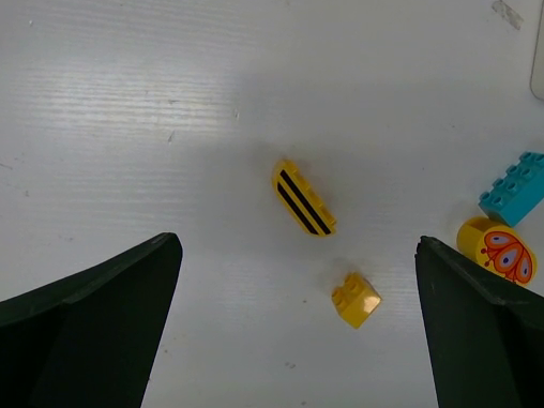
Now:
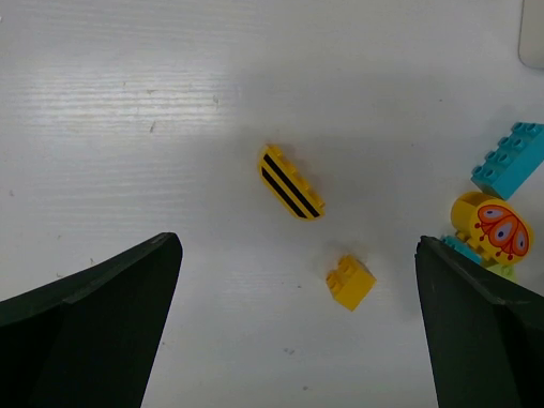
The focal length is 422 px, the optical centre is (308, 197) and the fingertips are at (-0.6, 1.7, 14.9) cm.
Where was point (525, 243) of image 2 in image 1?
[528, 271]
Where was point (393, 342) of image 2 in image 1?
[395, 361]
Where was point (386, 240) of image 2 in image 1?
[393, 260]
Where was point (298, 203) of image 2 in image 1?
[311, 219]
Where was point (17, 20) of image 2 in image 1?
[46, 25]
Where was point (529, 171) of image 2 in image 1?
[536, 201]
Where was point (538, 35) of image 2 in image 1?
out of view
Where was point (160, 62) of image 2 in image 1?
[183, 74]
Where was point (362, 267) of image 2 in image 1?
[368, 285]
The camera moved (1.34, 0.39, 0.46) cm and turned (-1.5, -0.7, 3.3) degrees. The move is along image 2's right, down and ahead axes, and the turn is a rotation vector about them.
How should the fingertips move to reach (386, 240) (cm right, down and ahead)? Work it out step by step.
In image 1: (393, 260)
Lens distortion: small
Corrected for the turn = (393, 260) rotated by (1.5, 0.7, -3.3) degrees = (401, 244)
Parallax in x = 401 − 386 = 15 px
Pixels from centre = 401 − 308 = 93 px
Depth = (focal length × move right − pixels from centre × move ahead) ÷ parallax = (422 × 1.34 − 93 × 0.46) ÷ 15 = (565.48 − 42.78) ÷ 15 = 522.7 ÷ 15 = 34.8 cm
Right of the camera = (x − centre x) × depth ÷ focal length = (386 − 308) × 34.8 ÷ 422 = 6.4 cm
Down from the camera = (y − centre y) × depth ÷ focal length = (240 − 197) × 34.8 ÷ 422 = 3.5 cm
Offset = (right, down, depth) − fingertips = (6.4, 3.5, 34.8) − (-0.6, 1.7, 14.9) = (7.0, 1.8, 19.9) cm
Between the fingers? no
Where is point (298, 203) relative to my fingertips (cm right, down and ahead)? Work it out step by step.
In image 1: (311, 219)
Lens distortion: small
Corrected for the turn = (311, 219) rotated by (1.5, 0.7, -3.3) degrees = (317, 208)
Parallax in x = 317 − 298 = 19 px
Pixels from centre = 317 − 308 = 9 px
Depth = (focal length × move right − pixels from centre × move ahead) ÷ parallax = (422 × 1.34 − 9 × 0.46) ÷ 19 = (565.48 − 4.14) ÷ 19 = 561.34 ÷ 19 = 29.5 cm
Right of the camera = (x − centre x) × depth ÷ focal length = (298 − 308) × 29.5 ÷ 422 = -0.7 cm
Down from the camera = (y − centre y) × depth ÷ focal length = (203 − 197) × 29.5 ÷ 422 = 0.4 cm
Offset = (right, down, depth) − fingertips = (-0.7, 0.4, 29.5) − (-0.6, 1.7, 14.9) = (-0.1, -1.3, 14.6) cm
Between the fingers? no
